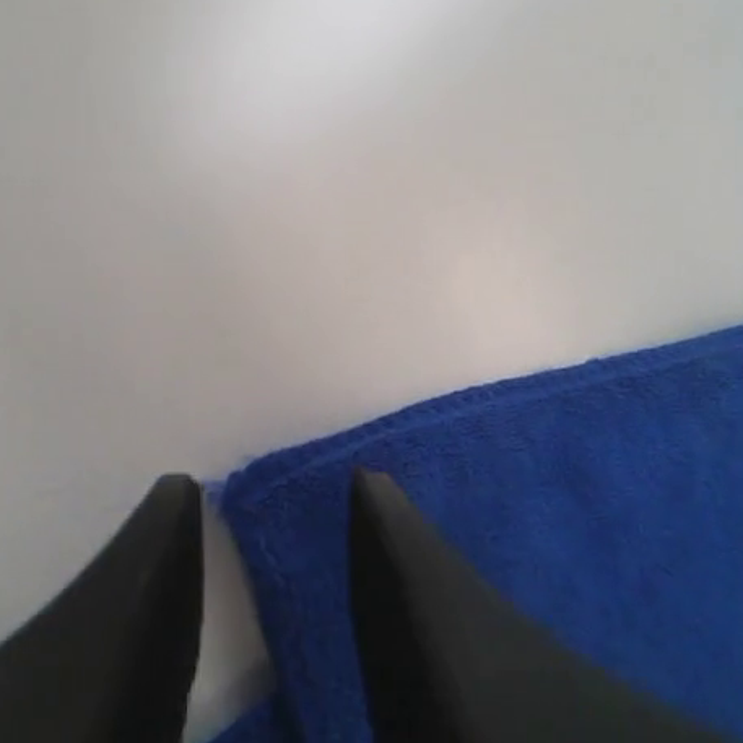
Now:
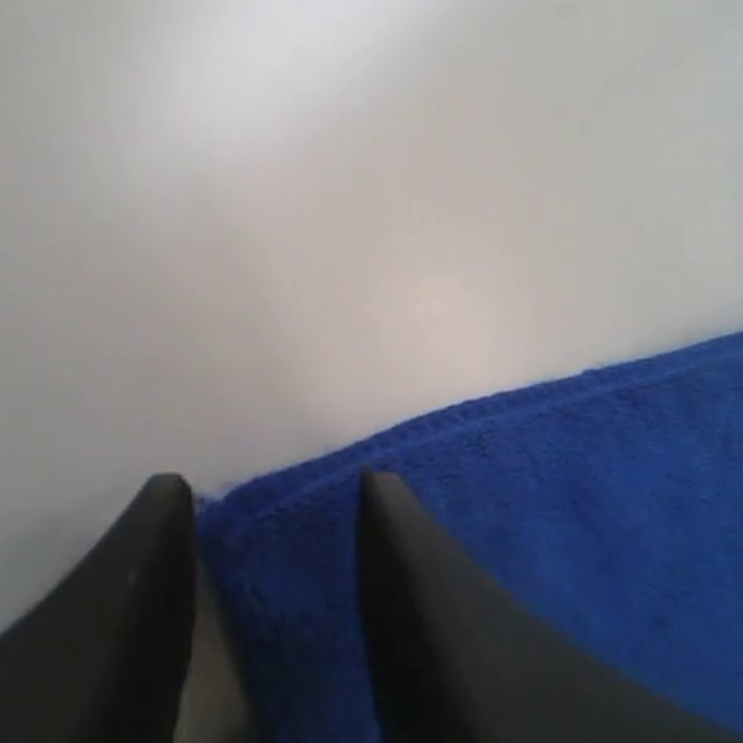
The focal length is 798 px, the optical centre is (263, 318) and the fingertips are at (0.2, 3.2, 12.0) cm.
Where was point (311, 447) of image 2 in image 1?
[322, 425]
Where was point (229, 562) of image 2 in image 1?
[246, 523]
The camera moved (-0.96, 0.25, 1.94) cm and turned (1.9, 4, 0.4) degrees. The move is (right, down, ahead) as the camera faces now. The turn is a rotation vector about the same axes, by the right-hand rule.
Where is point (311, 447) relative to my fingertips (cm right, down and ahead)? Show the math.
In image 1: (322, 425)
Lens distortion: small
Without the rotation = (322, 425) rotated by (-1.9, -4, -0.4) degrees = (267, 452)
Disparity in x = 267 - 311 = -44 px
Pixels from centre = 267 - 263 = 4 px
Depth = (focal length · move right - pixels from centre · move ahead) / disparity = (798 · (-0.96) - 4 · 1.94) / (-44) = (-766.08 - 7.76) / (-44) = -773.84 / (-44) = 17.6 cm
Right of the camera = (x - centre x) · depth / focal length = (311 - 263) · 17.6 / 798 = 1.1 cm
Down from the camera = (y - centre y) · depth / focal length = (447 - 318) · 17.6 / 798 = 2.8 cm
From the fingertips = (right, down, depth) - fingertips = (1.1, 2.8, 17.6) - (0.2, 3.2, 12.0) = (0.9, -0.4, 5.6) cm
Is that point where the fingertips would close? no
